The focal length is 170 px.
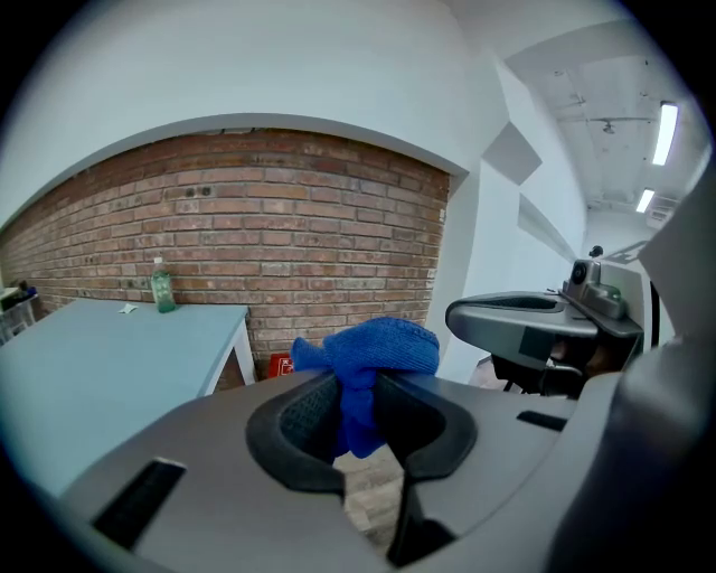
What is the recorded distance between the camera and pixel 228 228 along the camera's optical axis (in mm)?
526

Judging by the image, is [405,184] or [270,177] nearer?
[270,177]

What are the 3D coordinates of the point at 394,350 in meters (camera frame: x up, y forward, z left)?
(-0.034, 0.082, -0.019)

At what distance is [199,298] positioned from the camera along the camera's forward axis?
55.0cm

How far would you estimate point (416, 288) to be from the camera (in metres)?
0.873

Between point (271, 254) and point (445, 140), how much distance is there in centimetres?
86.9

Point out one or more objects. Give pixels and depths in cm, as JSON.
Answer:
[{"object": "cloth", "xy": [367, 359], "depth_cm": 7.9}, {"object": "red box", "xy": [278, 364], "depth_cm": 62.5}]

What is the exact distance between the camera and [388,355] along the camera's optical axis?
0.081 meters

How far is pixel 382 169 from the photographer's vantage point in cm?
63.9

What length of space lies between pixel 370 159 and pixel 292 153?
315 millimetres

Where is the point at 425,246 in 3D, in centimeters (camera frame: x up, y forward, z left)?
(19.6, 81.8, -35.0)

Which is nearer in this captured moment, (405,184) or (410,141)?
(410,141)

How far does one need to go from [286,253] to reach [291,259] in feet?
0.092

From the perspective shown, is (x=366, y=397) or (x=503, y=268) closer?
(x=366, y=397)

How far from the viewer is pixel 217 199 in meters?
0.480

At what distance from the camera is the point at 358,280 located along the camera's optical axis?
0.752 m

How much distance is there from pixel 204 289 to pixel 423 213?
40.83 inches

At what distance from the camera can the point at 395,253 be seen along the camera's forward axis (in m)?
0.774
